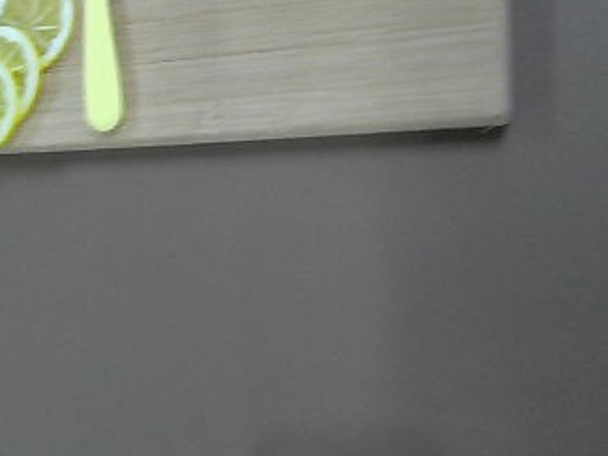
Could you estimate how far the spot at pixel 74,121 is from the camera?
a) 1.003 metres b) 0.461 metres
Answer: b
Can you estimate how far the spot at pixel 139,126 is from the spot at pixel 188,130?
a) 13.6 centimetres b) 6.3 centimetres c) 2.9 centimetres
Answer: c
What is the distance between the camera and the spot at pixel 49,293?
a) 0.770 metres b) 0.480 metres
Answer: b
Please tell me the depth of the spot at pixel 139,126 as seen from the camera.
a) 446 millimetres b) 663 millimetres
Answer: a
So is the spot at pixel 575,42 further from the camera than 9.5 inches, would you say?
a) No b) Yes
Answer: b
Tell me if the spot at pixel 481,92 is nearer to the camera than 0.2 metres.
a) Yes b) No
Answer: b
